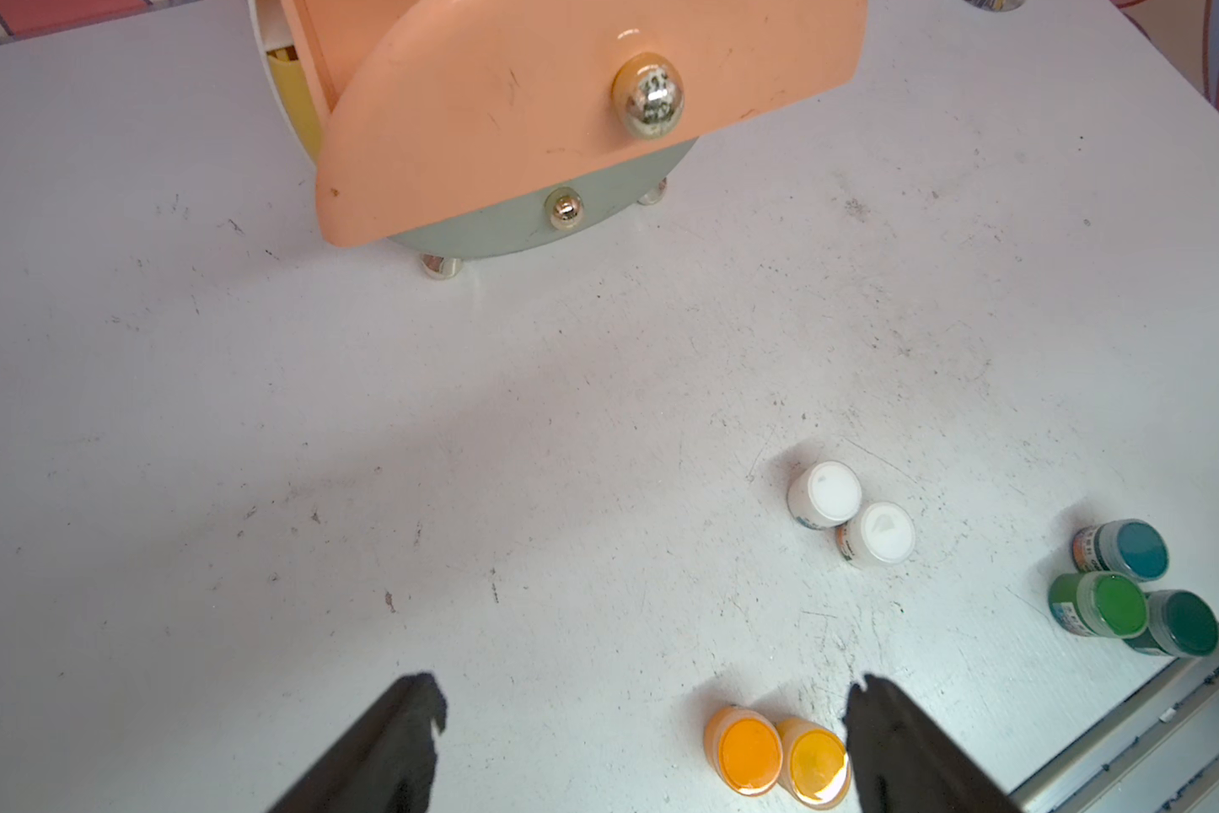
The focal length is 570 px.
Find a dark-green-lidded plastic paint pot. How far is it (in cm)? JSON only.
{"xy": [1184, 632], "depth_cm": 31.2}
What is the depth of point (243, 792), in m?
0.27
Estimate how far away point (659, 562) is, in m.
0.33
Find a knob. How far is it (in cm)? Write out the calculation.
Position in the image: (650, 101)
Opposite edges: (616, 112), (679, 80)
Span in the image = √((679 − 616)² + (112 − 80)²) = 71 px
Physical span ≈ 2.1 cm
Depth = focal length × physical span ÷ span in the image = 570 × 2.1 ÷ 71 = 16.9 cm
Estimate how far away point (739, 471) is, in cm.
35.4
